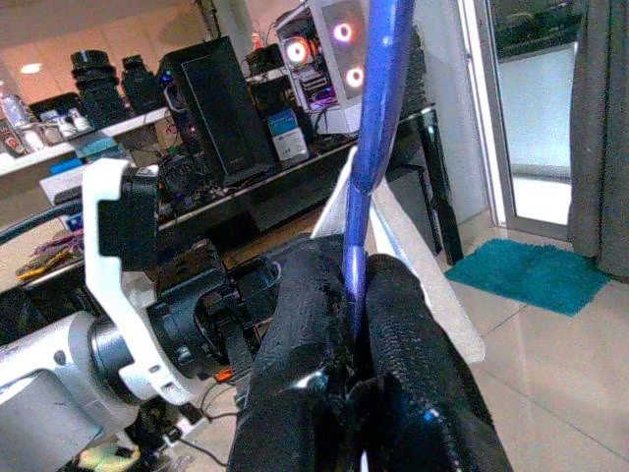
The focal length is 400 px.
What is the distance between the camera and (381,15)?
63 mm

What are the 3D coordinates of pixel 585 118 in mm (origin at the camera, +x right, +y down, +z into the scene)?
(775, -320, 1124)

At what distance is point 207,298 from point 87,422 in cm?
8.7

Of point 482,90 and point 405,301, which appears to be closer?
point 405,301

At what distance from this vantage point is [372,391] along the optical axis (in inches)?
2.41

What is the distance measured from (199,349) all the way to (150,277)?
0.046 meters

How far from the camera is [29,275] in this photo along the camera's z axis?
1134mm

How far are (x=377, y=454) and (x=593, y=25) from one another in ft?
4.418

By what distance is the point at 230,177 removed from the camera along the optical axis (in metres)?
1.283

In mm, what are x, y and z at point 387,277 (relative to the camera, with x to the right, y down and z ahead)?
(15, 10, 81)

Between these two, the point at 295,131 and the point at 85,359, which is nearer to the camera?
the point at 85,359

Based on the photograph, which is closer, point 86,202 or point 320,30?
point 86,202

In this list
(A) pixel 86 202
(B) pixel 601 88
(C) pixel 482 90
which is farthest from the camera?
(C) pixel 482 90

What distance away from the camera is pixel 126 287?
0.591ft

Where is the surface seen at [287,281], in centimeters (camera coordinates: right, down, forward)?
(-0.5, 1.0, 7.6)

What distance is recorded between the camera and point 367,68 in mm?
68

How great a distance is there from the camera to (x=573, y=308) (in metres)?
1.236

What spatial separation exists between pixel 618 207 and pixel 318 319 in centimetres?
140.6

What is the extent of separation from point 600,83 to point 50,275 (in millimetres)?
1612

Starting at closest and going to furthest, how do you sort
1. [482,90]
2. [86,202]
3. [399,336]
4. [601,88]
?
[399,336], [86,202], [601,88], [482,90]

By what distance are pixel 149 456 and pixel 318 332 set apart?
143.6 cm

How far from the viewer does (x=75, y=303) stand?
114.2 centimetres

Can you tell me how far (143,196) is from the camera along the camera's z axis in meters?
0.166
